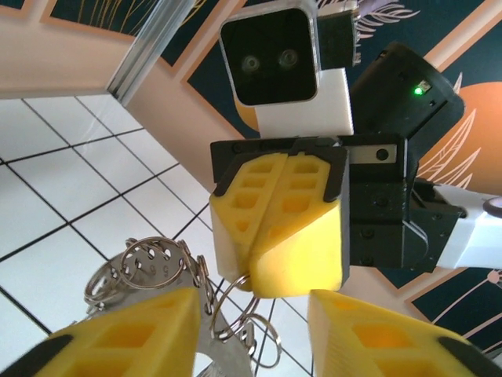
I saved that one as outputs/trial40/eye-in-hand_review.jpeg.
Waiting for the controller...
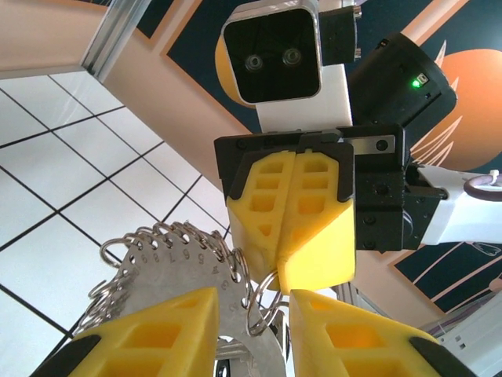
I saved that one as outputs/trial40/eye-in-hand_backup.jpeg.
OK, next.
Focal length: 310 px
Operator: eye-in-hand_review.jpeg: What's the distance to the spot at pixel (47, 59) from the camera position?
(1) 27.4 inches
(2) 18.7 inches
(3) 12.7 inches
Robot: 2
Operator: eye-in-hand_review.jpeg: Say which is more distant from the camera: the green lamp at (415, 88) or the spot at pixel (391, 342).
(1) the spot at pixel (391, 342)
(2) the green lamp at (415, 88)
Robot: 2
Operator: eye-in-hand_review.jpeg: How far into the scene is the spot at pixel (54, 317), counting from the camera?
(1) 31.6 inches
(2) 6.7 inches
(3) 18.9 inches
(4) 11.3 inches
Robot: 4
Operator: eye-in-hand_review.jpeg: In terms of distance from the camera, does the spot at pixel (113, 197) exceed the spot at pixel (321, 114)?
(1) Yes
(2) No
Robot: 1
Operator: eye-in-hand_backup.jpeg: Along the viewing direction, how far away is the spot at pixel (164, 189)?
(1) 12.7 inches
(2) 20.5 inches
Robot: 2
